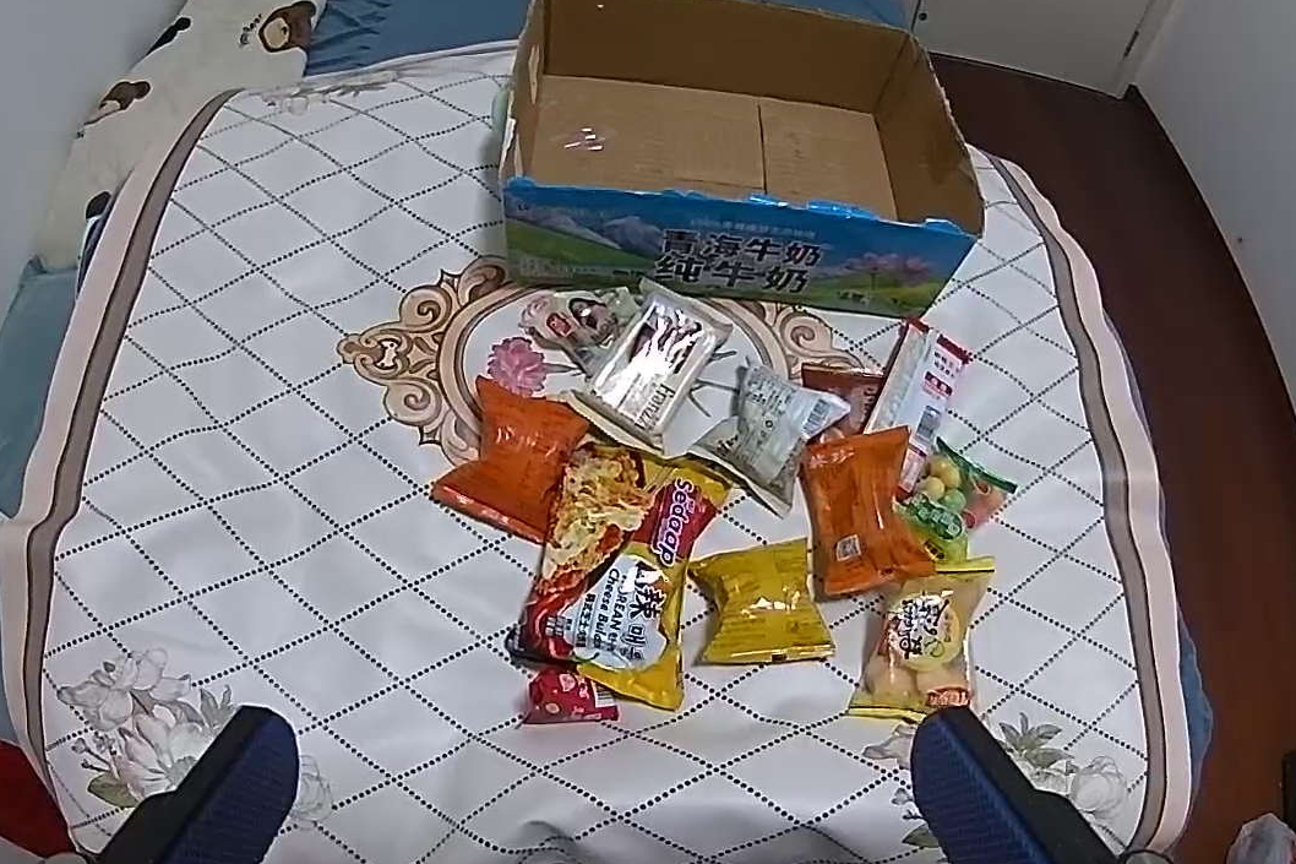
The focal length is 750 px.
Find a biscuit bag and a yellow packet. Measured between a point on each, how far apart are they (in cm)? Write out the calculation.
Biscuit bag: pixel (924, 647), depth ≈ 38.3 cm
Yellow packet: pixel (761, 606), depth ≈ 40.0 cm
Gap in the image plane ≈ 9.3 cm
Depth gap = 40.0 − 38.3 = 1.7 cm
Straight-line distance = √(gap in the image plane² + depth gap²) = √(9.3² + 1.7²) = 9.5 cm
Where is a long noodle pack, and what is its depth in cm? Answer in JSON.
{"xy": [626, 572], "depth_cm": 40.0}
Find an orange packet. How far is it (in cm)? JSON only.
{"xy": [861, 505], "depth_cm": 41.7}
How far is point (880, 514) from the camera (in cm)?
41.4
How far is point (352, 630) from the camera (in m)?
0.387
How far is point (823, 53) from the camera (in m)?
0.500
